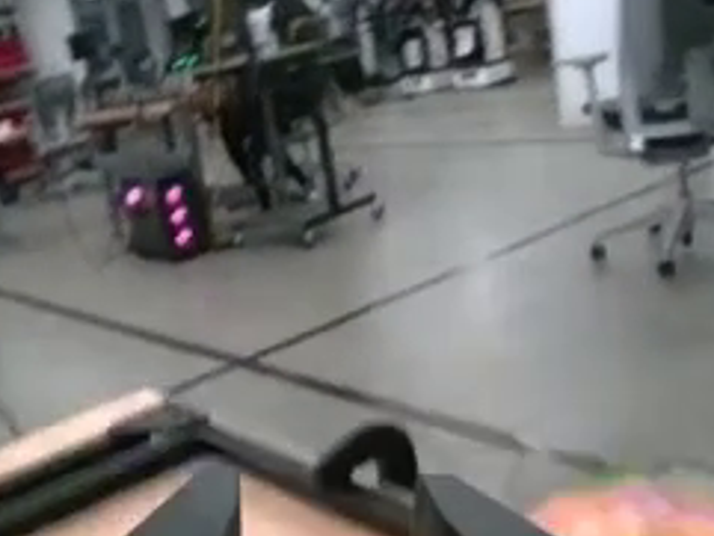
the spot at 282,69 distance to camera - 5.09 metres
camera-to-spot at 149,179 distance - 5.16 metres
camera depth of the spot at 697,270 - 3.68 metres
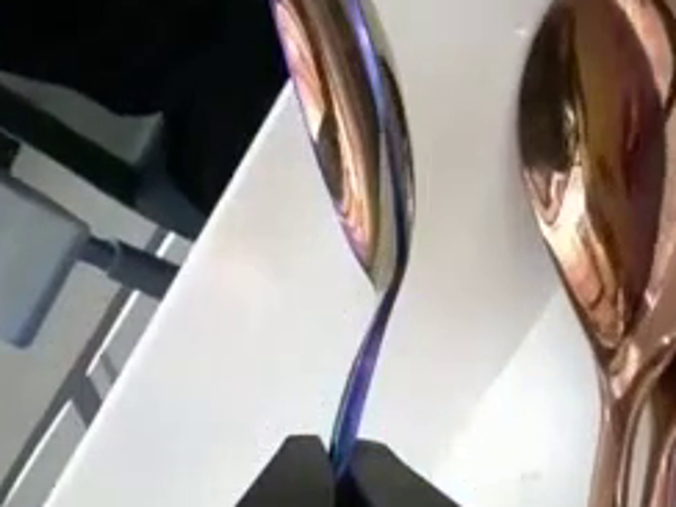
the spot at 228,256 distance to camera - 0.14 metres
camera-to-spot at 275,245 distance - 0.15 metres
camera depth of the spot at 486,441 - 0.18 metres
